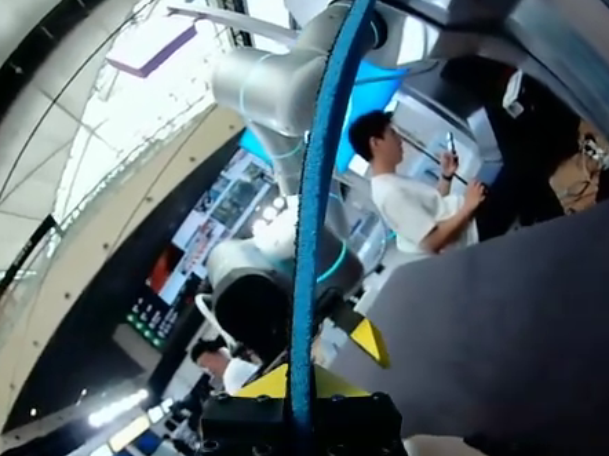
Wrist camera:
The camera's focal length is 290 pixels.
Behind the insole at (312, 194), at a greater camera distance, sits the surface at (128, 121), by 408 centimetres.
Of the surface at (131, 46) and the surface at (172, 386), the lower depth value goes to the surface at (131, 46).
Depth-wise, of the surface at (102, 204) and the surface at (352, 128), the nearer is the surface at (352, 128).
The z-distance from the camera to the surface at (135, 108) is 407 centimetres.
